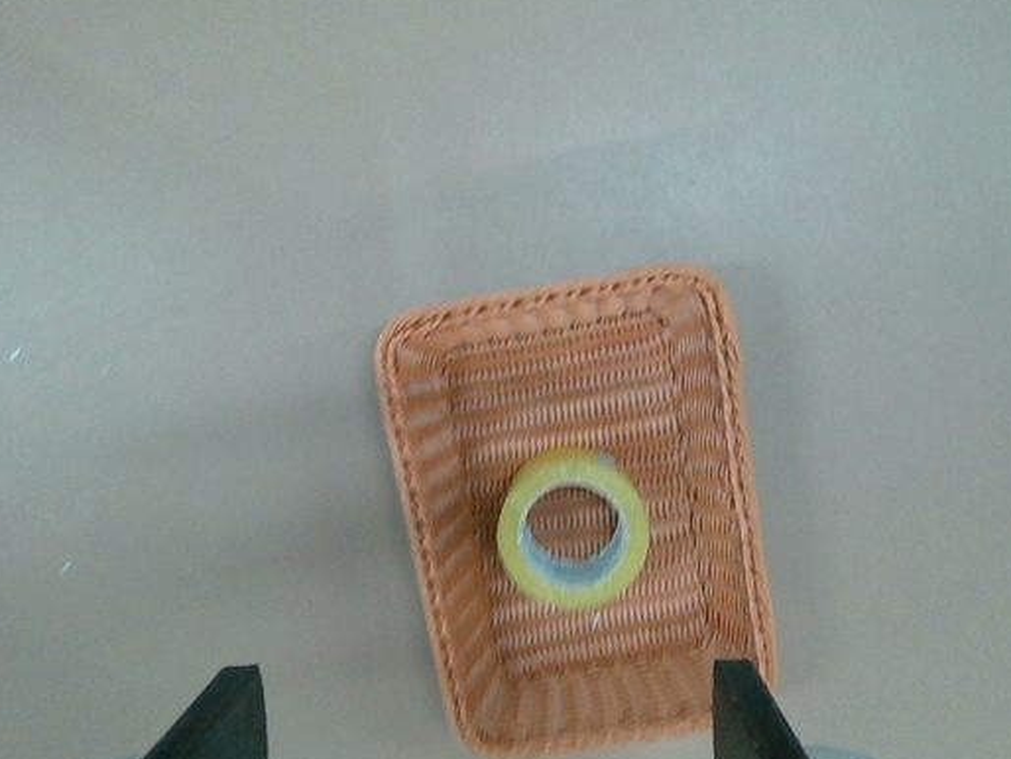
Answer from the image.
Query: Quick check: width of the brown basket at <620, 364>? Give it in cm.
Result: About 24.1 centimeters across.
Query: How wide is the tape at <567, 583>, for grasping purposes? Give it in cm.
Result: Looks like 10.9 centimeters.
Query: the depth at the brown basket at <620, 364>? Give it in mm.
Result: The camera is 566 millimeters from the brown basket at <620, 364>.
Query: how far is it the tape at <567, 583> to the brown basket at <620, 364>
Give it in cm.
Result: It's about 16.8 centimeters.
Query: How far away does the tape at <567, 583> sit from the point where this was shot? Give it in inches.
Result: The depth is 22.5 inches.
